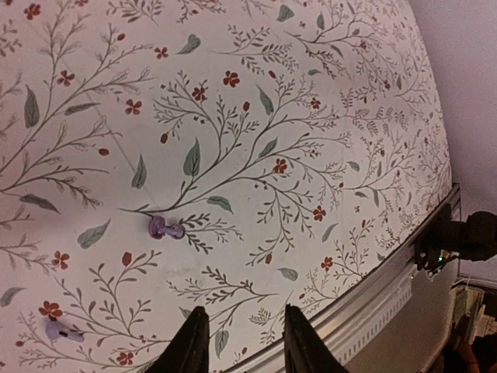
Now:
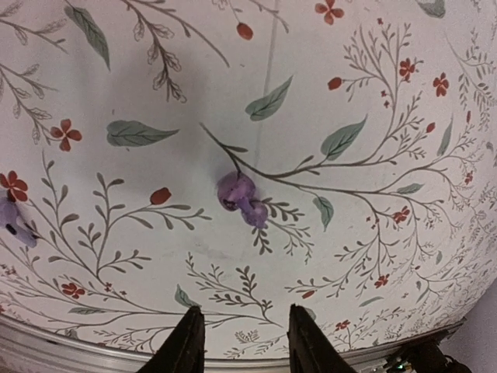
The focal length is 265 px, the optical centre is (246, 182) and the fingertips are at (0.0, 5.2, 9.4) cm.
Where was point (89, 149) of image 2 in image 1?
[76, 258]
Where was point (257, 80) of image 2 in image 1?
[126, 168]
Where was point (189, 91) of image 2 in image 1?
[101, 197]
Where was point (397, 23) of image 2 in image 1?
[174, 77]
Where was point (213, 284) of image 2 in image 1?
[198, 292]
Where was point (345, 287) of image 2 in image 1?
[292, 237]
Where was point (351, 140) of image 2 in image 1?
[198, 156]
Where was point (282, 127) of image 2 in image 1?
[155, 180]
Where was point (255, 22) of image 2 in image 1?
[105, 144]
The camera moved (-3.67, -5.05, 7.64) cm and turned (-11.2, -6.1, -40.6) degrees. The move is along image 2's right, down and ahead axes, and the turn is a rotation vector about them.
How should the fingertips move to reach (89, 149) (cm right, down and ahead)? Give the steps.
Match in image 1: (76, 258)
Lens distortion: too large to triangulate
Depth ≈ 10.5 cm
Right of the camera ≈ -7.1 cm
Down from the camera ≈ -1.5 cm
Offset = (right, down, depth) - fingertips = (-7.1, -1.5, 10.5) - (0.0, 5.2, 9.4) = (-7.1, -6.7, 1.1) cm
Between the fingers? no
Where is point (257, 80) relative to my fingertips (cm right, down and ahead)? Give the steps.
Match in image 1: (126, 168)
Lens distortion: too large to triangulate
Depth ≈ 10.9 cm
Right of the camera ≈ 0.5 cm
Down from the camera ≈ -4.4 cm
Offset = (right, down, depth) - fingertips = (0.5, -4.4, 10.9) - (0.0, 5.2, 9.4) = (0.5, -9.6, 1.5) cm
Between the fingers? no
